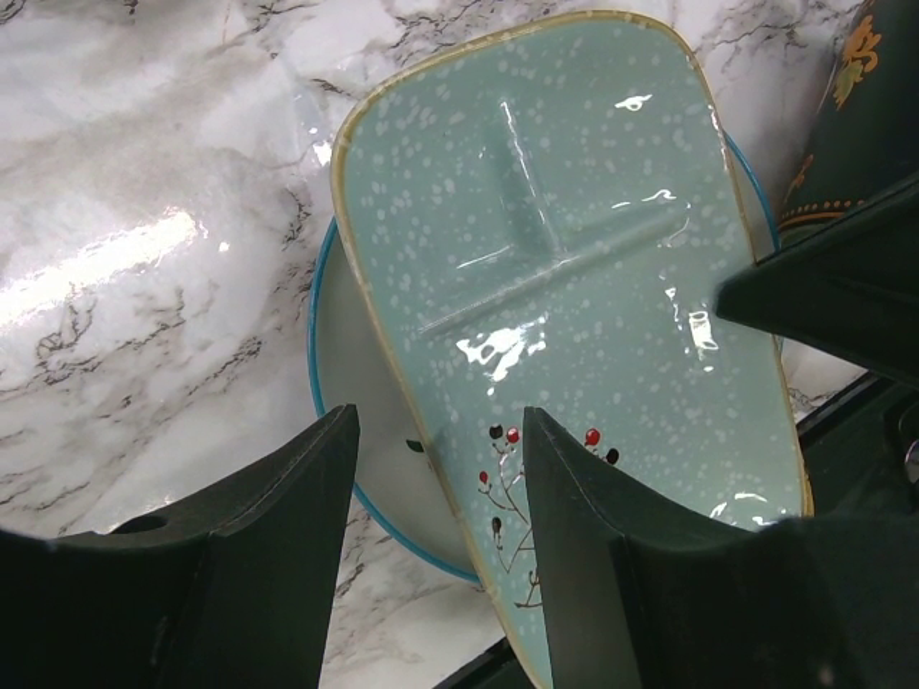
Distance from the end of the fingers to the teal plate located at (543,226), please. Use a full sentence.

The teal plate located at (543,226) lies roughly 7.9 centimetres from the fingertips.

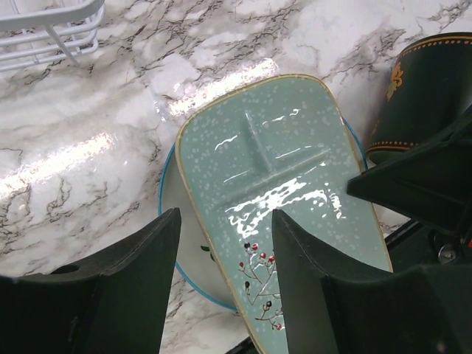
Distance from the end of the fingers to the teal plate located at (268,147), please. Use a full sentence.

The teal plate lies roughly 9.4 centimetres from the fingertips.

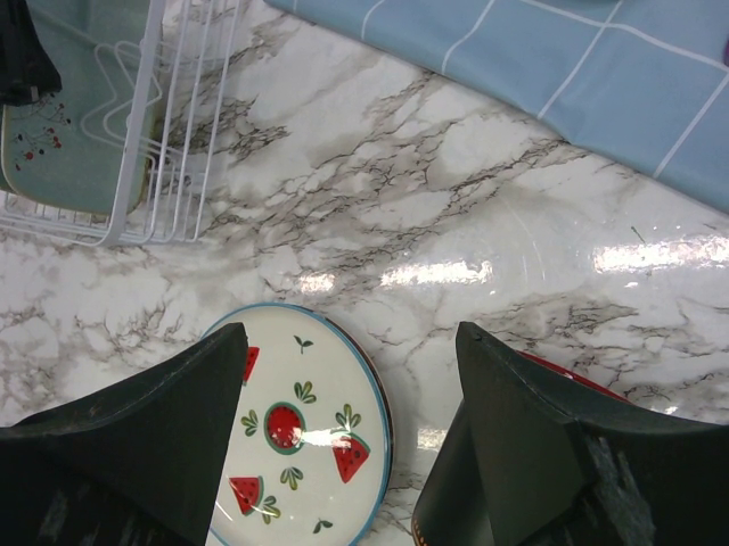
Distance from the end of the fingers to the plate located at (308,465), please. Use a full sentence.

The plate located at (308,465) lies roughly 24.1 centimetres from the fingertips.

